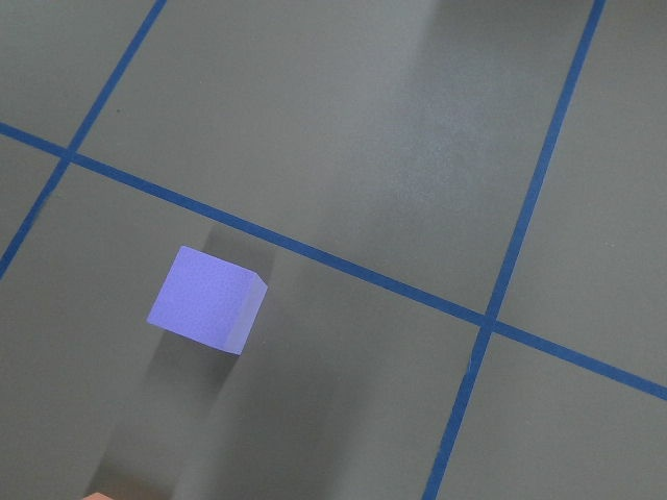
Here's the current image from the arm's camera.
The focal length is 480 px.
Looking at this photo, what's the depth of point (134, 252) in inches? Digits only.
16.6

At what distance from the camera does point (34, 295) appear in inches? Digits only.
16.3

distance camera point (163, 49)
Measure in inches. Digits only.
18.5

